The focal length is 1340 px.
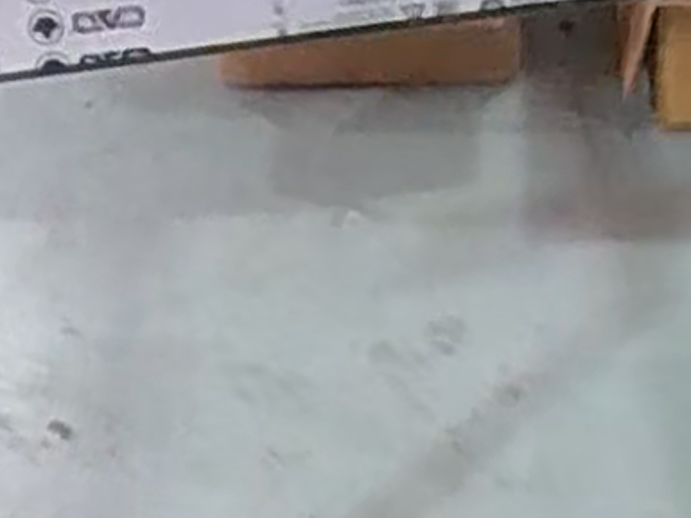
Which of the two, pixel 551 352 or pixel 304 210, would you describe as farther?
pixel 304 210

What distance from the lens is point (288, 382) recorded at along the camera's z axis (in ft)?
5.682

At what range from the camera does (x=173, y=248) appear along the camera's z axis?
197.3 cm

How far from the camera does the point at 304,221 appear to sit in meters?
1.931

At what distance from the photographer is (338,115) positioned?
81.96 inches

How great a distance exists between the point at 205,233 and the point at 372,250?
0.261m

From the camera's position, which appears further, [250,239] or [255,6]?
[250,239]

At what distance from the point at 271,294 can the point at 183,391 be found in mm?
193

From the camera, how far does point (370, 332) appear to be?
175.4 cm

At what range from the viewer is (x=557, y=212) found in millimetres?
1829

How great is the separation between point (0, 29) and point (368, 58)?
4.301 feet

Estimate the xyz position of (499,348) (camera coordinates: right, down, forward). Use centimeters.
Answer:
(19.8, 11.5, 171.1)

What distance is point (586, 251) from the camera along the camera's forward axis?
5.788 feet

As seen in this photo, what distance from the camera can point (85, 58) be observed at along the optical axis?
0.706 metres

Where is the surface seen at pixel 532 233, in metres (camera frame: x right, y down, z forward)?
(0.253, -0.034, 1.809)

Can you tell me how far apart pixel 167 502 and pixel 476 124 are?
2.380 ft

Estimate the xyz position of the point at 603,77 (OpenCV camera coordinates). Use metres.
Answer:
(0.378, -0.266, 1.931)

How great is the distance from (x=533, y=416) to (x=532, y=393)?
0.050 metres

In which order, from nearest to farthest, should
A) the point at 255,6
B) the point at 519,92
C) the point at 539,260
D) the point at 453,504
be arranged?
the point at 255,6
the point at 453,504
the point at 539,260
the point at 519,92

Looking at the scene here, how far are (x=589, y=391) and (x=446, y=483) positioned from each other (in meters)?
0.224

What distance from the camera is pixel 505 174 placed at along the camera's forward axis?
1891 mm

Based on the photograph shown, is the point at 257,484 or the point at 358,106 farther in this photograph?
the point at 358,106

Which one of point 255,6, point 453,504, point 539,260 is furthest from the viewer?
point 539,260
